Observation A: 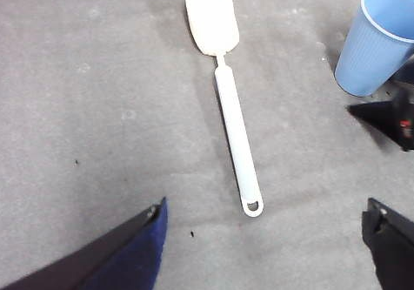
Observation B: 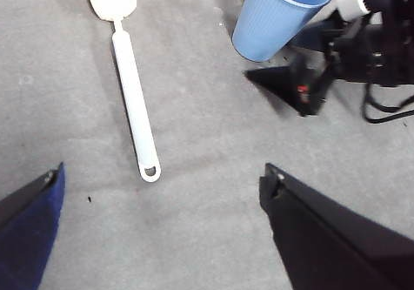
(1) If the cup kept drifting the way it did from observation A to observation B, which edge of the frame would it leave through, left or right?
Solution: left
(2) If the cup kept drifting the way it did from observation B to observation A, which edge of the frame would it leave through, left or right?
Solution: right
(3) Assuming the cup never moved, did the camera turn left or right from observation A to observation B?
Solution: right
